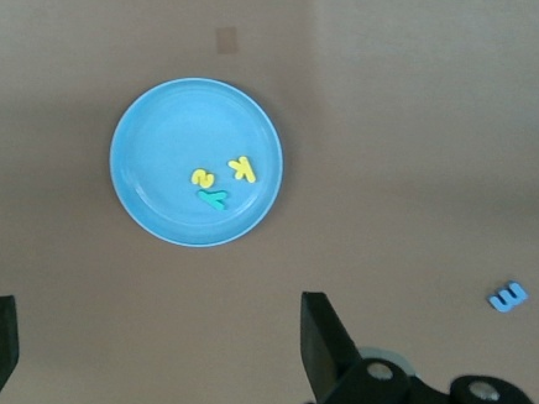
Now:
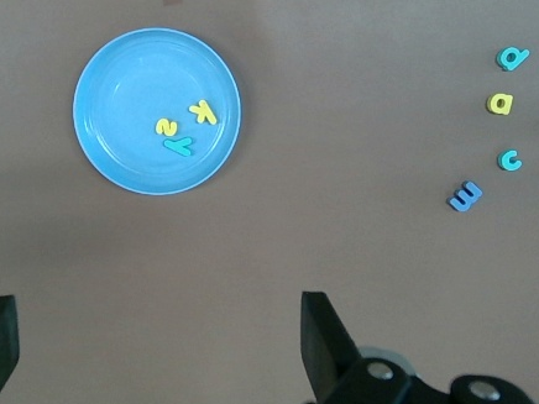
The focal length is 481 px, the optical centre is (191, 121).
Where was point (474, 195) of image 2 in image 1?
[517, 297]
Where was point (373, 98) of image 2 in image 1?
[424, 180]
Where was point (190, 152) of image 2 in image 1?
[224, 206]
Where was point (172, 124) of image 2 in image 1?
[209, 176]
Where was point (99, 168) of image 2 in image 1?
[129, 210]
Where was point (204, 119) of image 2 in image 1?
[242, 176]
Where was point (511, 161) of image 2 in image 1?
out of view
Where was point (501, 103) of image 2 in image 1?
out of view
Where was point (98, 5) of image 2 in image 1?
[150, 44]
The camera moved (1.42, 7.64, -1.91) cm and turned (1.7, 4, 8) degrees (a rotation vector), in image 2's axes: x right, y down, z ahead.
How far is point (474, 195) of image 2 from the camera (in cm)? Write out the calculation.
In image 1: (517, 297)
Lens distortion: small
Without the rotation = (517, 297) rotated by (-1.7, -4, -8) degrees = (494, 262)
Disparity in y = 262 - 195 = 67 px
Pixels from centre = 262 - 121 = 141 px
Depth = (focal length * move down - pixels from centre * move ahead) / disparity = (481 * 7.64 - 141 * (-1.91)) / 67 = (3674.84 - (-269.31)) / 67 = 3944.15 / 67 = 58.9 cm
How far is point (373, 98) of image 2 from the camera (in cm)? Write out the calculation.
In image 1: (424, 180)
Lens distortion: small
Without the rotation = (424, 180) rotated by (-1.7, -4, -8) degrees = (391, 163)
Disparity in y = 163 - 98 = 65 px
Pixels from centre = 163 - 121 = 42 px
Depth = (focal length * move down - pixels from centre * move ahead) / disparity = (481 * 7.64 - 42 * (-1.91)) / 65 = (3674.84 - (-80.22)) / 65 = 3755.06 / 65 = 57.8 cm
